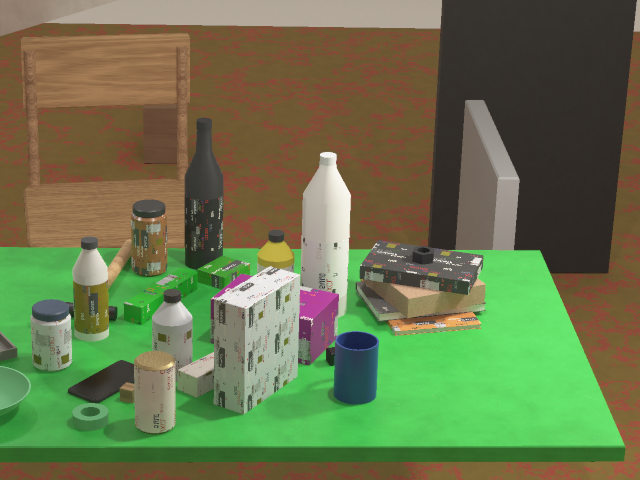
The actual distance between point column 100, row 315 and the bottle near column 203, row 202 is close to 0.4m.
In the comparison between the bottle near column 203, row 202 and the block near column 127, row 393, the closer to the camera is the block.
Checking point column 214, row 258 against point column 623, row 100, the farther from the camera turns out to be point column 623, row 100.
